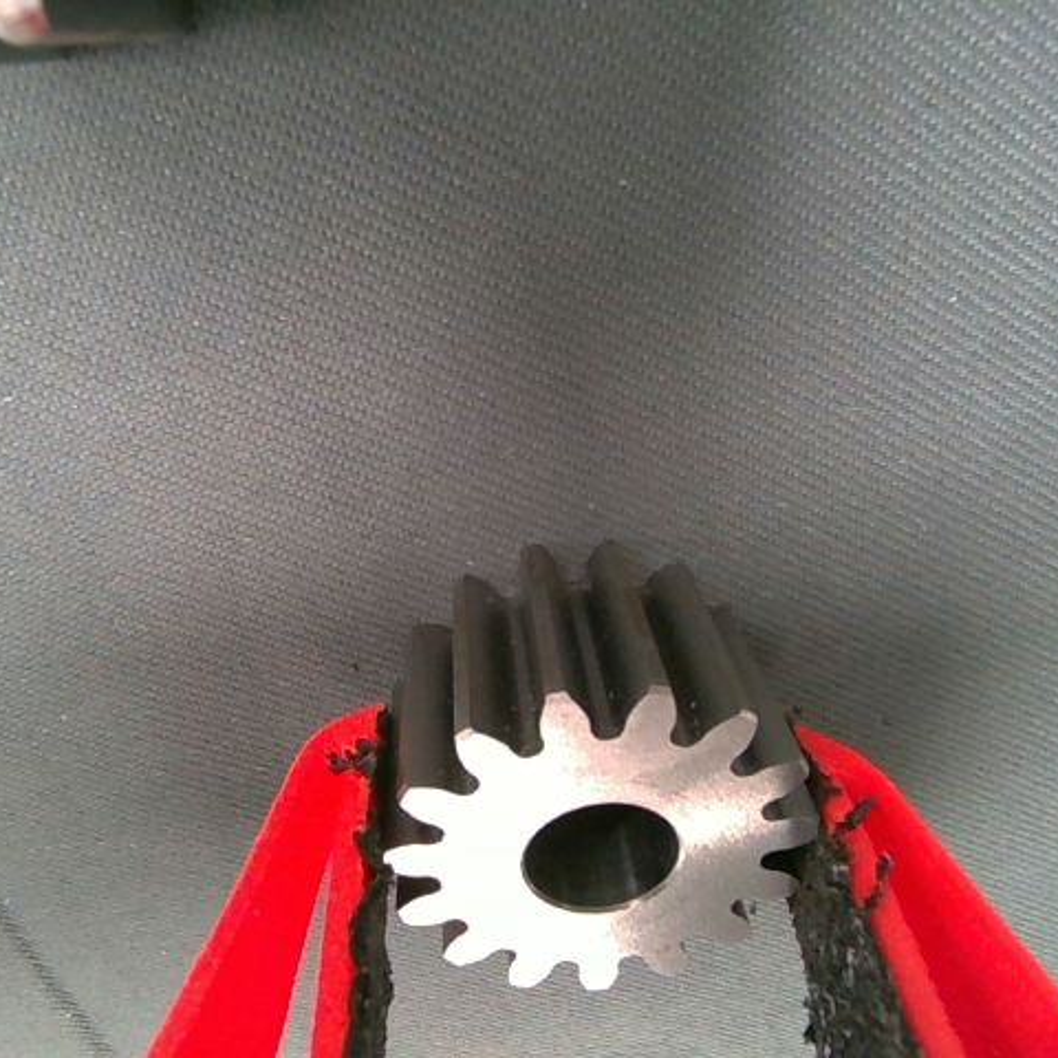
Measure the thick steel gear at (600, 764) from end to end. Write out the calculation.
Physical size ~ 4.6 cm
Endpoints: (600, 549), (600, 988)
Apparent size = 988 - 549 = 439 px
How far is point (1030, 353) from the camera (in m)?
0.086
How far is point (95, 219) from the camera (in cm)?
7.5
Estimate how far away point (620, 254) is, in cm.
8.0
